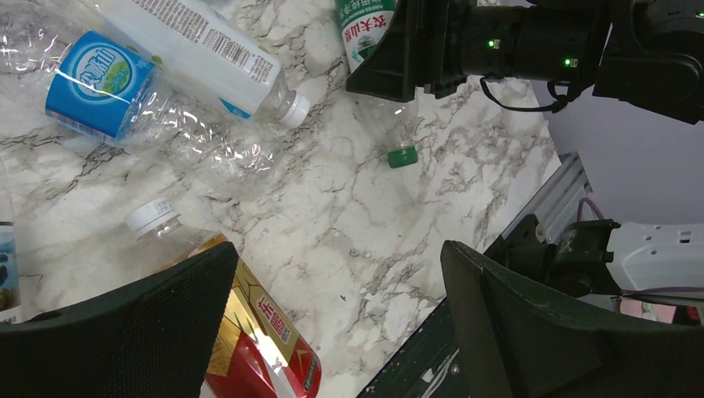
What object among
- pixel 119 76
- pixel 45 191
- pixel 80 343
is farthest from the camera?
pixel 45 191

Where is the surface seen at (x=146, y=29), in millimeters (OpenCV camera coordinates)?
(-139, -116, 237)

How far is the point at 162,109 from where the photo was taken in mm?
289

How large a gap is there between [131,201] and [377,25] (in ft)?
0.89

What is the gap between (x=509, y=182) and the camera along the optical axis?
1.845 feet

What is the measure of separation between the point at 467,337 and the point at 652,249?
1.238 ft

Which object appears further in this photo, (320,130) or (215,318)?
(320,130)

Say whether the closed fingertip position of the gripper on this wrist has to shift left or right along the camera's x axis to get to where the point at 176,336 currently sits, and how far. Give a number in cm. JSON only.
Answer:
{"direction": "left", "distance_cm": 4.3}

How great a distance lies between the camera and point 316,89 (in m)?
0.38

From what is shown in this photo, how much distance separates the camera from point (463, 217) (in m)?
0.49

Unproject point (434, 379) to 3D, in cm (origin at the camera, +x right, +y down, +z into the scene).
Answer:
(9.4, 21.0, 42.7)

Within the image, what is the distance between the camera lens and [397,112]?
17.25 inches

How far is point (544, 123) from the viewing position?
25.52 inches

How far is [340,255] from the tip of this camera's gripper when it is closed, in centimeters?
22.5

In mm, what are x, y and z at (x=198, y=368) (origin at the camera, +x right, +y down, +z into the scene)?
(-50, 52, 113)

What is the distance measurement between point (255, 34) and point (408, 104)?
0.20 m

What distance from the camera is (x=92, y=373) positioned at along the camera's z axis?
6.8cm

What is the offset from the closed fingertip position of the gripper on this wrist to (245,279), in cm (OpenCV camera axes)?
(-7.1, 3.6, 10.6)

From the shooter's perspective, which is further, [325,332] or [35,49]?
[325,332]

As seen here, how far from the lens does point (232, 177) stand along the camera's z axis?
31.5 centimetres

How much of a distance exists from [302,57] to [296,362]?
0.943 ft

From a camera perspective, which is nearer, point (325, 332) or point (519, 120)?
point (325, 332)

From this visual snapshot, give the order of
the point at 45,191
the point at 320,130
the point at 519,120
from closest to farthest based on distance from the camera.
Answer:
the point at 45,191 → the point at 320,130 → the point at 519,120

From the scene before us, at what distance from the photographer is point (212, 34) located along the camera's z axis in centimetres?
25.5

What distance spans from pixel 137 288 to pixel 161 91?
0.791 ft

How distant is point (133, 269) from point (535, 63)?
13.62 inches

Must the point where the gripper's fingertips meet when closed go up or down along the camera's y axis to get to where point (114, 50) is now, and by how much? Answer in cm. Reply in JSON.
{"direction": "up", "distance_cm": 11.5}
